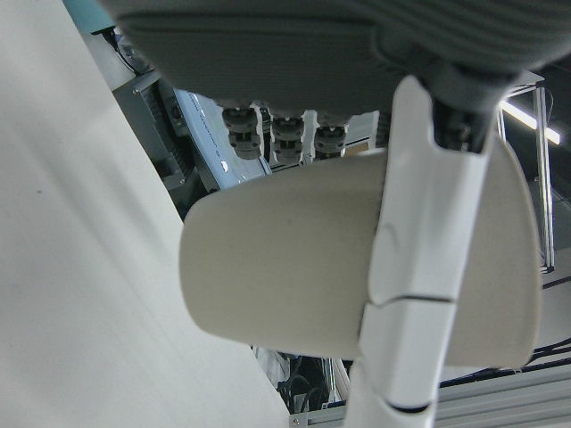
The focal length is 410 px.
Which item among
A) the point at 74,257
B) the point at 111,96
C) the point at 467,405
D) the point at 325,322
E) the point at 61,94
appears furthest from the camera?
the point at 467,405

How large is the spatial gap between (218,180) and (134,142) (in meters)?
0.153

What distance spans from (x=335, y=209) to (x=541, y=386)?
0.486m

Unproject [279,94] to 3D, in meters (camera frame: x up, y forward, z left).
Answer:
(0.027, 0.094, 0.002)

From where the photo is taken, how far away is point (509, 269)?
0.316 ft

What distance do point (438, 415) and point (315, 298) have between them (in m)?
0.457

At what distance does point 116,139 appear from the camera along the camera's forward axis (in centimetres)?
32.8

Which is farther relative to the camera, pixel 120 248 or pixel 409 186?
pixel 120 248

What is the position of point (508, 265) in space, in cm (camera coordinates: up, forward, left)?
(-1.2, 9.6, -5.2)

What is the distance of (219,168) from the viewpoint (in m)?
0.496

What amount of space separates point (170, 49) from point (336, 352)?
0.284 feet

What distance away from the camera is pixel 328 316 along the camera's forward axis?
11.0cm

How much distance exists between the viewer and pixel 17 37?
0.255 metres

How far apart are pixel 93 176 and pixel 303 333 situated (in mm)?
231

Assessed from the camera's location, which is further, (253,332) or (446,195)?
(253,332)

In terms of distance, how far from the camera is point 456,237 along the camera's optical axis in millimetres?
79

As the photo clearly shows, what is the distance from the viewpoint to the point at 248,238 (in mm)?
116

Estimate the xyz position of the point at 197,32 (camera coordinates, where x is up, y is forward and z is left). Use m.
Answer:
(0.034, 0.077, 0.017)

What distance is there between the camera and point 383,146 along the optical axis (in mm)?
113

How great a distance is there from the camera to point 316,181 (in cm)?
11.4

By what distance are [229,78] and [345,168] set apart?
0.134 feet

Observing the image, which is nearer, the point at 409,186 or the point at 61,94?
the point at 409,186

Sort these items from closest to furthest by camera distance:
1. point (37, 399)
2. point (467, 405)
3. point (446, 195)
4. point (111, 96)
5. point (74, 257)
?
point (446, 195)
point (37, 399)
point (74, 257)
point (111, 96)
point (467, 405)
